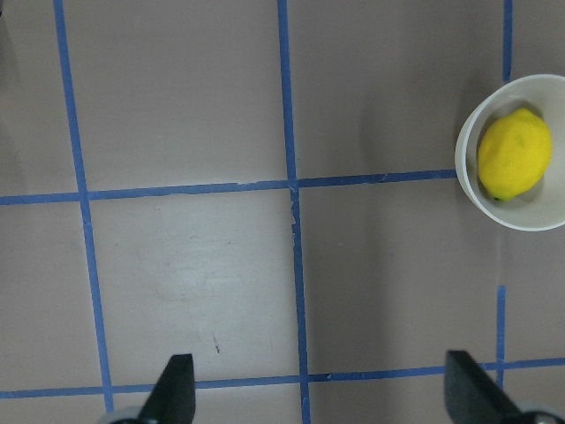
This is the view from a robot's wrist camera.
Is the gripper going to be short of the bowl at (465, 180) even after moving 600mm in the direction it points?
No.
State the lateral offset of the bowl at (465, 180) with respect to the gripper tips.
16.3cm to the right.
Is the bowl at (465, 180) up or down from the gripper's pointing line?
Up.
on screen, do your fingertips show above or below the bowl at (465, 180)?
Below.
